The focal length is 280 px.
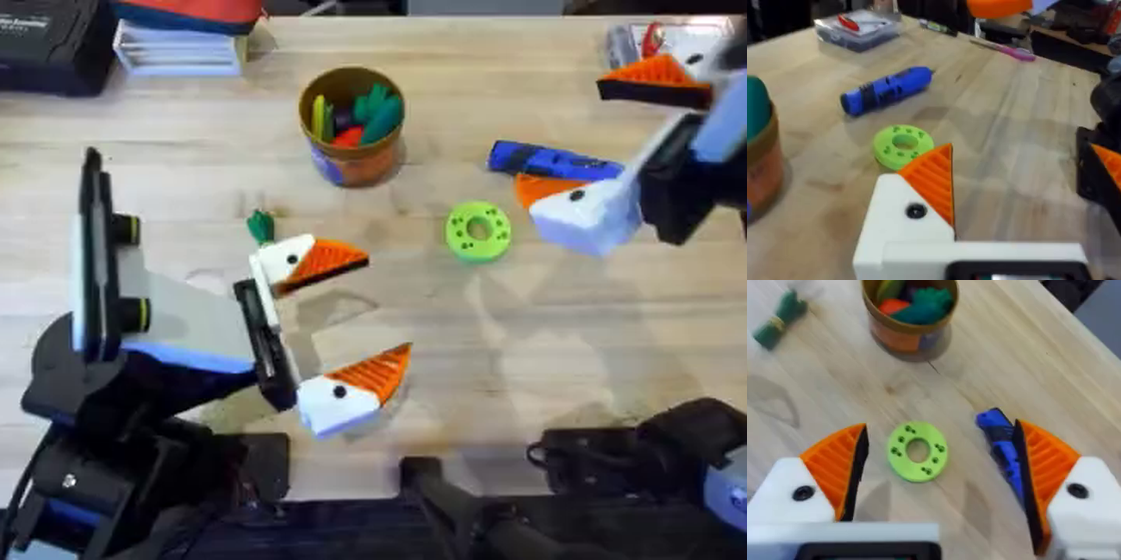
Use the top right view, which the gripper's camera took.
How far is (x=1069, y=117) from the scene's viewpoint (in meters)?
0.600

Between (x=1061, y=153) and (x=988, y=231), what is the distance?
0.238m

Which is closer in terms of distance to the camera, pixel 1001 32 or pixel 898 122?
pixel 898 122

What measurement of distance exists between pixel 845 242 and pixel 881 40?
23.35 inches

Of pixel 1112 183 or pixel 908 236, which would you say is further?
pixel 1112 183

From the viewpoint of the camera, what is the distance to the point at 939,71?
2.258ft

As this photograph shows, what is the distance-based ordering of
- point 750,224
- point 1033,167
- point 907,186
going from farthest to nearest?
point 1033,167 → point 750,224 → point 907,186

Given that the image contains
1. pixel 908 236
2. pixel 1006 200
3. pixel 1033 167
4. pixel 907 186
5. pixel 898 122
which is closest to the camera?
pixel 908 236

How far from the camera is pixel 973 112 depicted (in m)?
0.562

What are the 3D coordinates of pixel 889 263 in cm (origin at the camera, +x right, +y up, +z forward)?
(-1.4, -4.0, 9.3)

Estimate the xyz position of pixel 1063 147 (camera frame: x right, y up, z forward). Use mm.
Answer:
(238, -14, 506)

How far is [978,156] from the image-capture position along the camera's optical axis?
1.478ft

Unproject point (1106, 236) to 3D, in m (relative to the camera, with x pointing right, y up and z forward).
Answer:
(0.225, -0.127, 0.355)

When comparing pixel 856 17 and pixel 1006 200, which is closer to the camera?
pixel 1006 200

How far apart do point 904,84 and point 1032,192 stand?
0.299 m

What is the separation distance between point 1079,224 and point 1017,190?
0.090m

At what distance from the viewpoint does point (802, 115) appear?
0.472 meters

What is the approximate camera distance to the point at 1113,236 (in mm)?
357

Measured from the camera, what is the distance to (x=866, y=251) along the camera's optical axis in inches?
3.88

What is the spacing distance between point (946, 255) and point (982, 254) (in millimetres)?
12

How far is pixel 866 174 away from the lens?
388mm

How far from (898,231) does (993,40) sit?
1404 millimetres

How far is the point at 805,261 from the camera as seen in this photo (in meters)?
0.285
